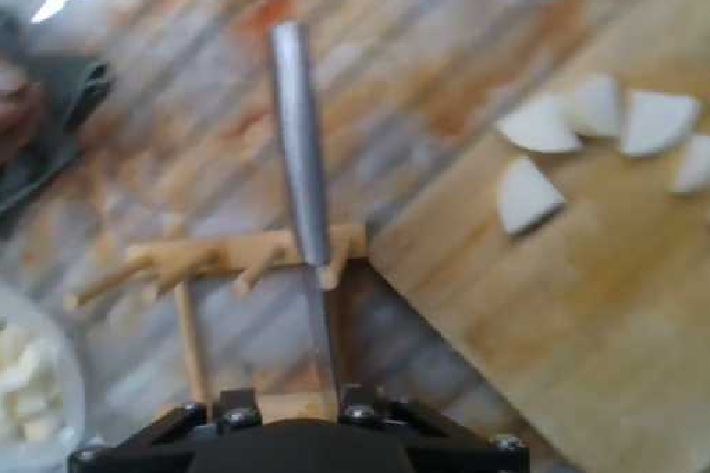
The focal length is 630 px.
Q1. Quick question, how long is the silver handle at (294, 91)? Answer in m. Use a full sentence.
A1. End to end, the silver handle at (294, 91) spans about 0.12 m.

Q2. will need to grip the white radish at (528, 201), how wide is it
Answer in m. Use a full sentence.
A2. A grasp on the white radish at (528, 201) requires a jaw opening of about 0.03 m.

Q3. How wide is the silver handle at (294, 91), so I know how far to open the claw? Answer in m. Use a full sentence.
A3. The breadth of the silver handle at (294, 91) is about 0.02 m.

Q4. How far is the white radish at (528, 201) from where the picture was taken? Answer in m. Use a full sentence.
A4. Seen from the camera, the white radish at (528, 201) lies at a depth of 0.35 m.

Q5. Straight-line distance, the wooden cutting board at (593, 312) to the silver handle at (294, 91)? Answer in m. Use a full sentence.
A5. The 3D distance between the wooden cutting board at (593, 312) and the silver handle at (294, 91) comes to 0.22 m.

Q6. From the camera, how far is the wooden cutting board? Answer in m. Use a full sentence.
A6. Relative to the camera, the wooden cutting board sits at a depth of 0.37 m.

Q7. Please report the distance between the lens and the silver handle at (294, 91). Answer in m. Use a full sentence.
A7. The silver handle at (294, 91) has a depth from the camera of 0.30 m.

